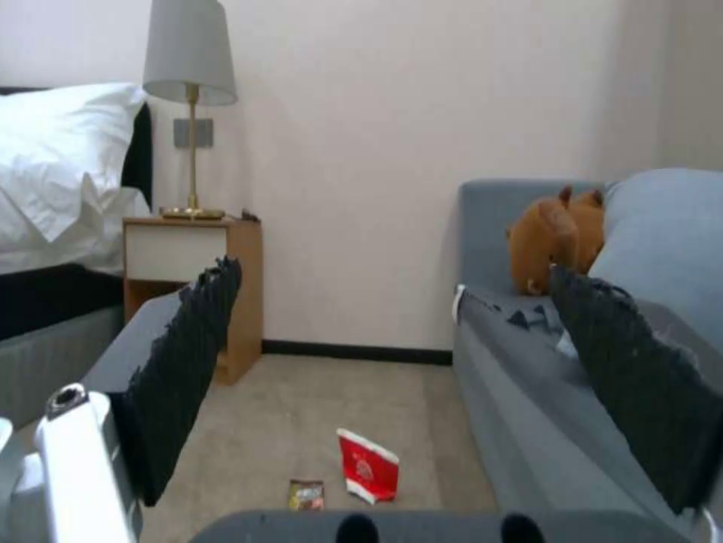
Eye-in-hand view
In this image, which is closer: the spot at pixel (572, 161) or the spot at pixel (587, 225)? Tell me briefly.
the spot at pixel (587, 225)
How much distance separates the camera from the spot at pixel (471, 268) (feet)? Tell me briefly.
It's 4.5 feet away.
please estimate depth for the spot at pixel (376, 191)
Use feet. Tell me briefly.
It's about 5.1 feet away.
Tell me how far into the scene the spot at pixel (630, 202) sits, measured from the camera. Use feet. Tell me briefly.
It's about 2.0 feet away.
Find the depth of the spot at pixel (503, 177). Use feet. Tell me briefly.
Looks like 4.9 feet.
